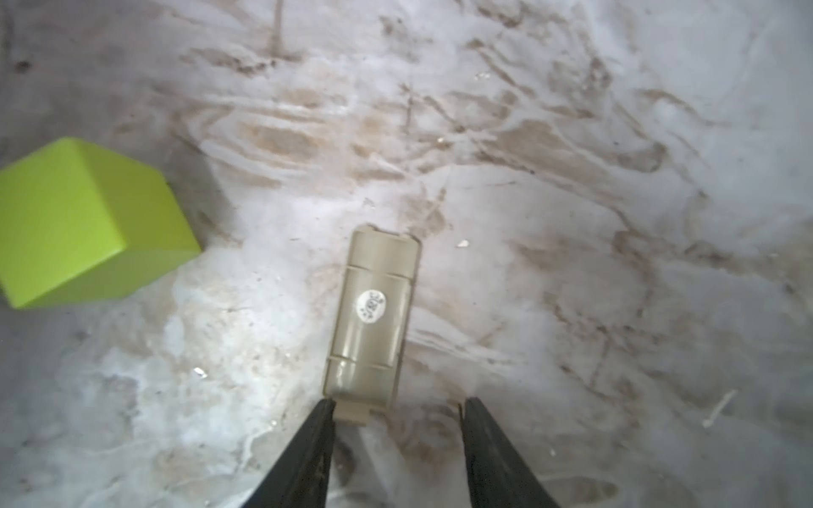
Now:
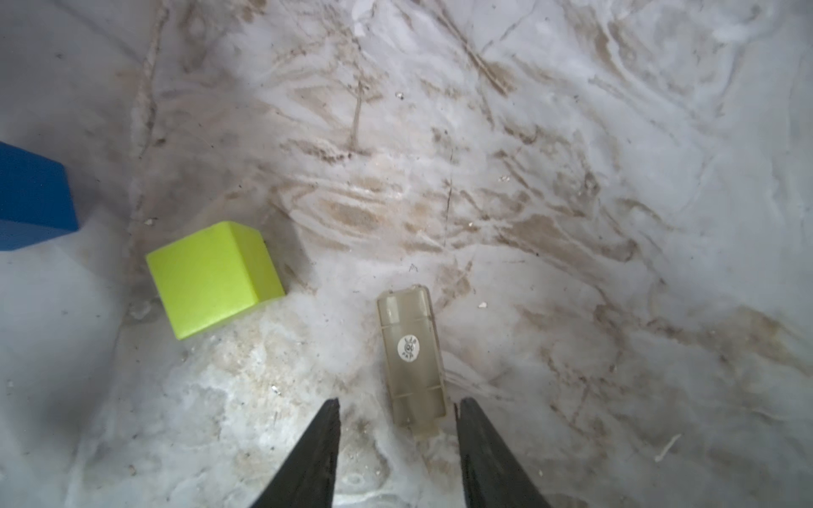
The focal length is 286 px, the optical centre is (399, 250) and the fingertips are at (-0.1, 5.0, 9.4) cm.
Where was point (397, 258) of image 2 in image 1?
[346, 192]
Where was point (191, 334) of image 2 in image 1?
[37, 298]
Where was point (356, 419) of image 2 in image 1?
[307, 401]
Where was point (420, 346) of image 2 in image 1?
[386, 304]
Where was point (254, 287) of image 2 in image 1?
[120, 227]
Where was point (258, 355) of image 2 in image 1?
[174, 330]
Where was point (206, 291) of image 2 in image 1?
[51, 237]
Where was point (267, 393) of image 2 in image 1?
[189, 377]
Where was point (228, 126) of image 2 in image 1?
[110, 38]
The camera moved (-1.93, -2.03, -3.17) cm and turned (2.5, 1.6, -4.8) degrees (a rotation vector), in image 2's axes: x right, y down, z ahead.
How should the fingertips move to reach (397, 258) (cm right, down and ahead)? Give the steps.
Same point in image 1: (346, 192)
Lens distortion: small
Without the rotation = (346, 192) rotated by (-2.5, -1.6, 4.8) degrees = (343, 200)
Disparity in y = 200 − 258 = -58 px
Pixels from centre = 200 − 250 = -50 px
Depth = (focal length × move down − pixels from centre × move ahead) ÷ disparity = (286 × (-2.03) − (-50) × (-3.17)) ÷ (-58) = (-580.58 − 158.5) ÷ (-58) = -739.08 ÷ (-58) = 12.7 cm
Right of the camera = (x − centre x) × depth ÷ focal length = (397 − 399) × 12.7 ÷ 286 = -0.1 cm
Down from the camera = (y − centre y) × depth ÷ focal length = (258 − 250) × 12.7 ÷ 286 = 0.4 cm
Offset = (right, down, depth) − fingertips = (-0.1, 0.4, 12.7) − (-0.1, 5.0, 9.4) = (0.0, -4.6, 3.3) cm
Between the fingers? no
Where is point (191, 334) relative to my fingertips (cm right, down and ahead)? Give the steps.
Same point in image 1: (37, 298)
Lens distortion: small
Without the rotation = (37, 298) rotated by (-2.5, -1.6, 4.8) degrees = (10, 281)
Disparity in x = 10 − 191 = -181 px
Pixels from centre = 10 − 399 = -389 px
Depth = (focal length × move right − pixels from centre × move ahead) ÷ disparity = (286 × (-1.93) − (-389) × (-3.17)) ÷ (-181) = (-551.98 − 1233.13) ÷ (-181) = -1785.11 ÷ (-181) = 9.9 cm
Right of the camera ≈ -7.3 cm
Down from the camera ≈ 2.7 cm
Offset = (right, down, depth) − fingertips = (-7.3, 2.7, 9.9) − (-0.1, 5.0, 9.4) = (-7.2, -2.3, 0.5) cm
Between the fingers? no
